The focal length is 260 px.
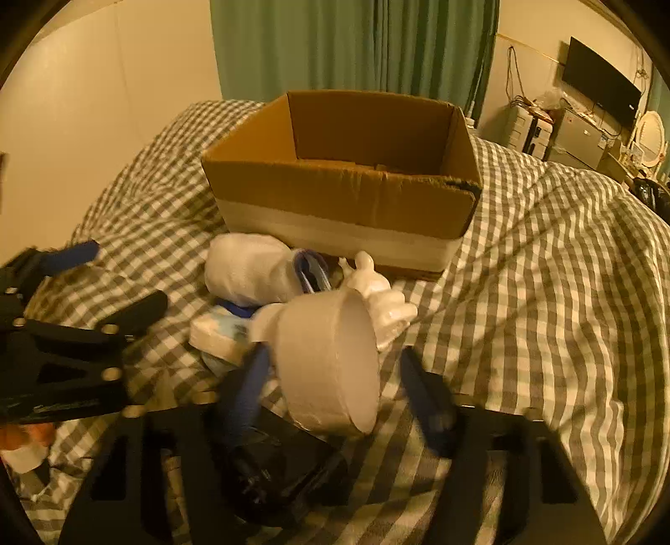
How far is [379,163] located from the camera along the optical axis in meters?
0.334

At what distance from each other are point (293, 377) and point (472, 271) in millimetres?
210

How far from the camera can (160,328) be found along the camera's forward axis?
17.1 cm

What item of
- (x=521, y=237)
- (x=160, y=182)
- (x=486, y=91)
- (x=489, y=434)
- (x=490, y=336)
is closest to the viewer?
(x=489, y=434)

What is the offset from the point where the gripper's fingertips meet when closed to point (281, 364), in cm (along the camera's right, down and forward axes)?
(-2.5, 0.1, -1.7)

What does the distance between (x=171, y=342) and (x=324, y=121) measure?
1.031ft

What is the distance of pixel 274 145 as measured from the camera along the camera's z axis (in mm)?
288

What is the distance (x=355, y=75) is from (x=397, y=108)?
69.14 inches

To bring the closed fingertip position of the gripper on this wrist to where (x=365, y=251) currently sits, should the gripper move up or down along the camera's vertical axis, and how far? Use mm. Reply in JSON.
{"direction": "up", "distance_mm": 61}

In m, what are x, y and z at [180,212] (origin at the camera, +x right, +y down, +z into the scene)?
(-0.189, -0.085, 0.269)

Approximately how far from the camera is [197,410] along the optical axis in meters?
0.067

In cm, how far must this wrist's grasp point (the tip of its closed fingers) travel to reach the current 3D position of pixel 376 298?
6.9

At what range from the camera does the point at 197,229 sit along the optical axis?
25.1 cm

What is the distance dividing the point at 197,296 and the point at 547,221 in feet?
1.281

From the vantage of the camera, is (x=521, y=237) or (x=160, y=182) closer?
(x=521, y=237)

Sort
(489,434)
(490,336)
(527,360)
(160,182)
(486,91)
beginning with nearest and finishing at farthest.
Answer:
(489,434) → (527,360) → (490,336) → (160,182) → (486,91)

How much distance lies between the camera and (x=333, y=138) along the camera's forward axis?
31.9cm

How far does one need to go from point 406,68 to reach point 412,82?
14.9cm

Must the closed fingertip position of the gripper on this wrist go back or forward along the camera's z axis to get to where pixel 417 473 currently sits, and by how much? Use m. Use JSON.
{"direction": "back", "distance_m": 0.033}

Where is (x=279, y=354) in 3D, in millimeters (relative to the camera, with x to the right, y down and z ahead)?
(-25, 33, 113)

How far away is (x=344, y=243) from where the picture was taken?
21.1cm

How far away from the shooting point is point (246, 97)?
840 millimetres

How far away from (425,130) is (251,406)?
0.336 metres

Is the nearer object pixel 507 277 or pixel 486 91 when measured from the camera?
pixel 507 277

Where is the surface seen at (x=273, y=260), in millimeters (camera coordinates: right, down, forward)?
(-41, -14, 172)

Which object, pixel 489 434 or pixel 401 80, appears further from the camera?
pixel 401 80

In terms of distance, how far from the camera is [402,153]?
31.1 centimetres
